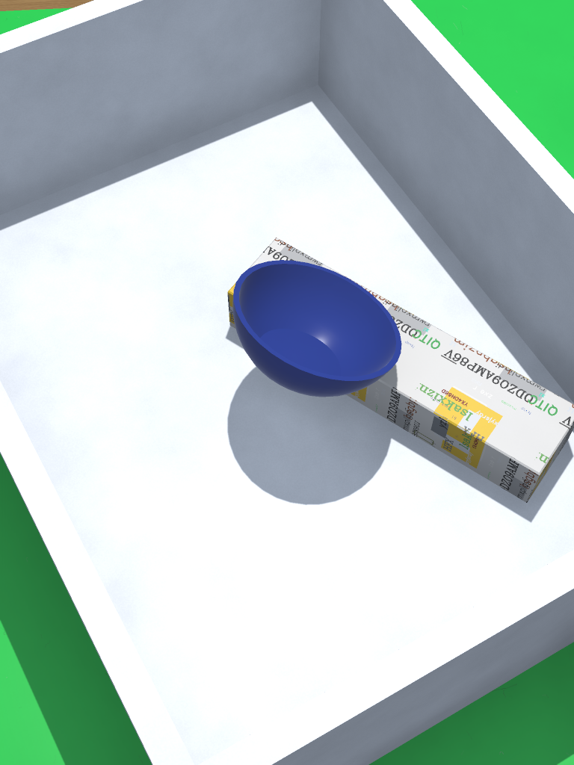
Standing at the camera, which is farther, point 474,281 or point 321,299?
point 474,281

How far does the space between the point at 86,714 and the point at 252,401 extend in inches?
7.34

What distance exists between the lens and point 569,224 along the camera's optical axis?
53.8cm

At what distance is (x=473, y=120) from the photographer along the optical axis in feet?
1.89

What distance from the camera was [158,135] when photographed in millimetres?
695

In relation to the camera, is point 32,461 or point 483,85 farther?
point 483,85

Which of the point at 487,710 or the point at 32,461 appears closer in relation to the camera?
the point at 32,461

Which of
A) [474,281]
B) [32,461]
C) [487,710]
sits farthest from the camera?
[474,281]

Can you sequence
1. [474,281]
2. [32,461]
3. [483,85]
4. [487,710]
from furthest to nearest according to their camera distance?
[474,281]
[483,85]
[487,710]
[32,461]

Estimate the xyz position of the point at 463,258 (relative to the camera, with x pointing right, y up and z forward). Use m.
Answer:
(0.104, 0.074, 0.656)

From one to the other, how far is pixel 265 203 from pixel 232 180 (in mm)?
28

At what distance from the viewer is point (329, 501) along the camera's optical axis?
0.58 meters

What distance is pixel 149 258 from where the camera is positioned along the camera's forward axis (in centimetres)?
66.2

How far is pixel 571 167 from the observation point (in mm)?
703

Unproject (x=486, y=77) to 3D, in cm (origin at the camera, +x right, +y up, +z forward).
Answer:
(13.4, 20.5, 74.4)

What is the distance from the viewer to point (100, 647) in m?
0.42

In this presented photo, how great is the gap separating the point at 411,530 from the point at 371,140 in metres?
0.26

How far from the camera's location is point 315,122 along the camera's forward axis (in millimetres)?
718

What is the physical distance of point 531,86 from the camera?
2.426ft

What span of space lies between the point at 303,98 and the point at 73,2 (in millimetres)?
1176

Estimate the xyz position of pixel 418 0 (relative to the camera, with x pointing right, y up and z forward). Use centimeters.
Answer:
(9.2, 27.0, 78.2)

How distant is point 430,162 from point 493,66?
15.0 centimetres

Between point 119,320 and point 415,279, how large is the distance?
6.90 inches
